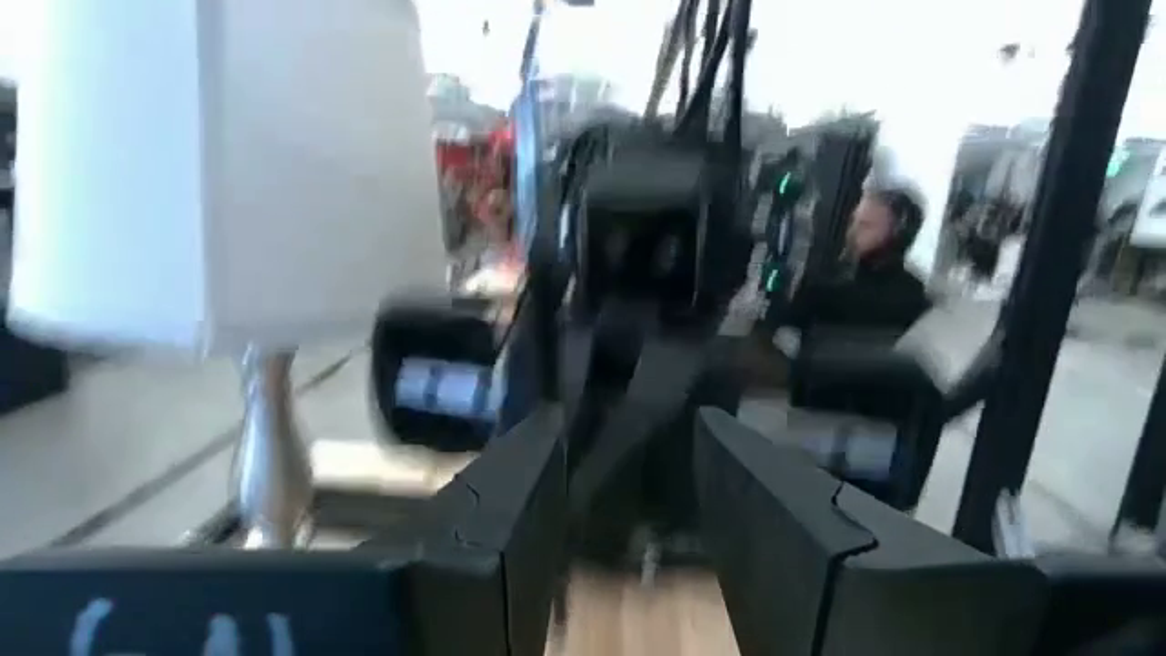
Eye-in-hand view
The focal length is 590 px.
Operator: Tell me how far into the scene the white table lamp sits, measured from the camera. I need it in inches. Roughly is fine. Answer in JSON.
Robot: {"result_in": 11}
